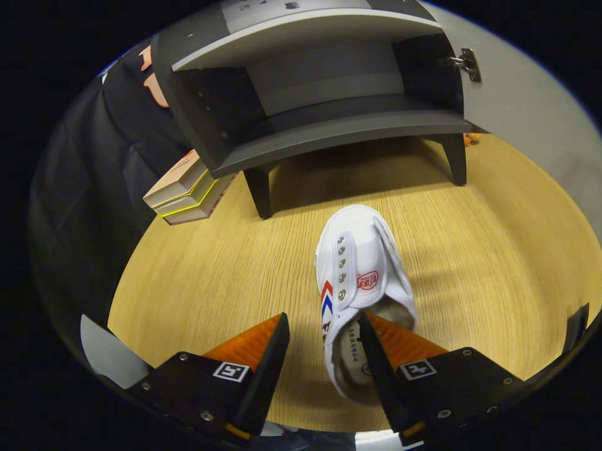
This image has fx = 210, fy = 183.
farther from camera: pixel [233, 158] than pixel [290, 361]?
yes
Say whether the wooden floor at [483, 250] is located less than 100 mm from the camera that shot this.
no
What distance separates pixel [368, 284] from the camera in mm? Number only.
131
What's the depth of pixel [247, 166] in this frame in mm? Number only.
239
Give the 3D distance separating the wooden floor at [483, 250] and pixel [247, 166]. In mm, please. Number only.
301
What is the depth value of pixel [487, 199] in mm? Number only.
200
What depth does the camera see pixel [225, 283] at in mm? Number only.
258
Estimate depth: pixel [369, 88]. In mm, please. Number only.
332
